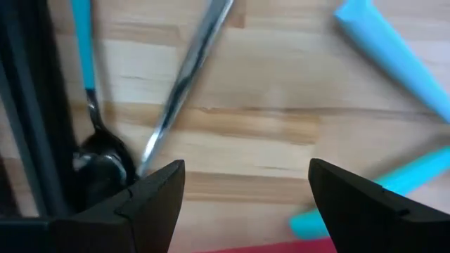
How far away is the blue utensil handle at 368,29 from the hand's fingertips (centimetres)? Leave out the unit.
8.6
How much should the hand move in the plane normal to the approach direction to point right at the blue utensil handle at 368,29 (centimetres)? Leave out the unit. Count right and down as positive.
(5.6, -6.3)
